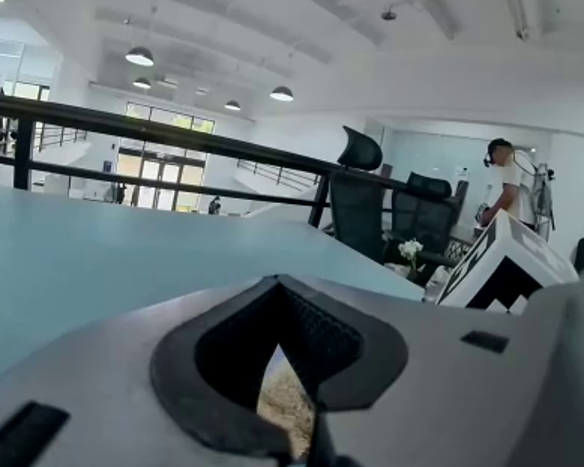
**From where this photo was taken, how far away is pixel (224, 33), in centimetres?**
365

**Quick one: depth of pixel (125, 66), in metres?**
3.97

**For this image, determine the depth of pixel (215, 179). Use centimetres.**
692

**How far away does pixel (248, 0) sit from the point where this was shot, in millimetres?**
2697

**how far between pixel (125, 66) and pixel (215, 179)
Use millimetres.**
4576

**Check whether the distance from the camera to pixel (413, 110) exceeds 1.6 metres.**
Yes.

